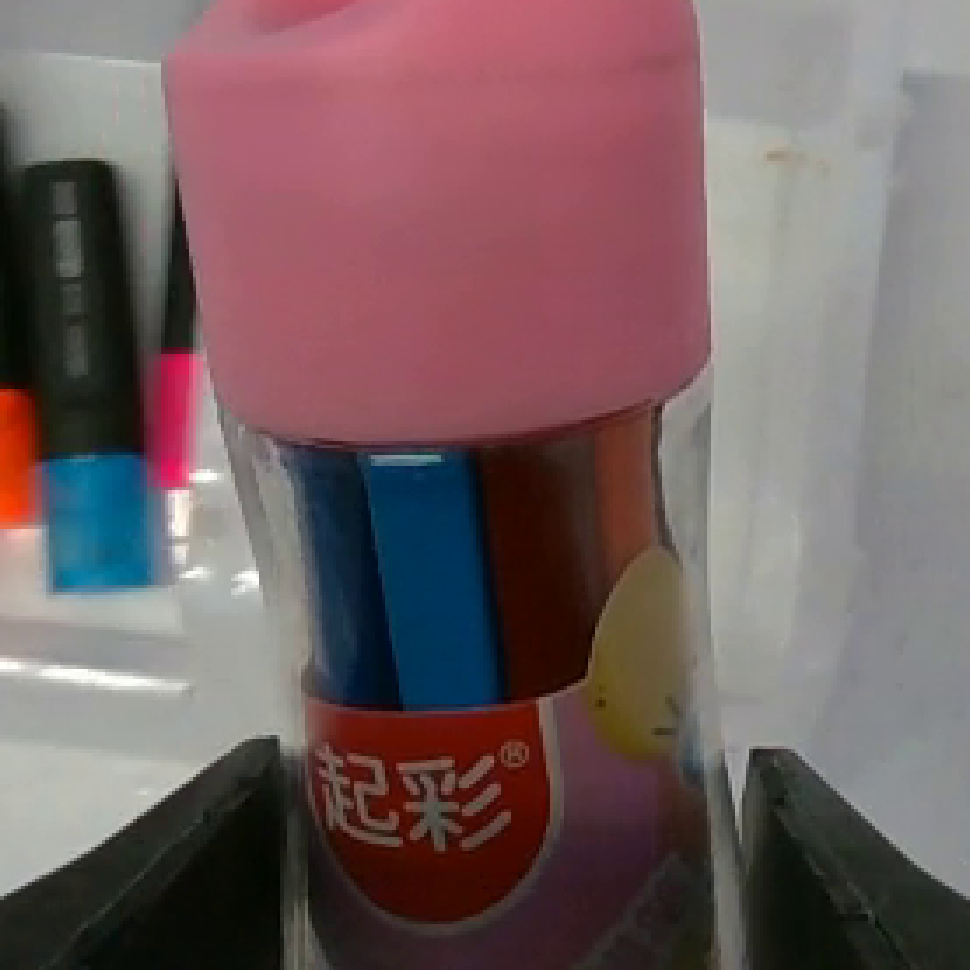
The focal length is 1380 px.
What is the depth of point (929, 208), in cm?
34.3
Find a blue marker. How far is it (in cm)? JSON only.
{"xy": [425, 506], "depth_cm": 10.7}
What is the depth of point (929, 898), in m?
0.099
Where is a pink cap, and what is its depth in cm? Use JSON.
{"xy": [442, 138], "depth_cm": 9.6}
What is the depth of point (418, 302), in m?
0.101
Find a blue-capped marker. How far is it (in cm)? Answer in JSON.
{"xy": [99, 516], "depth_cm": 33.0}
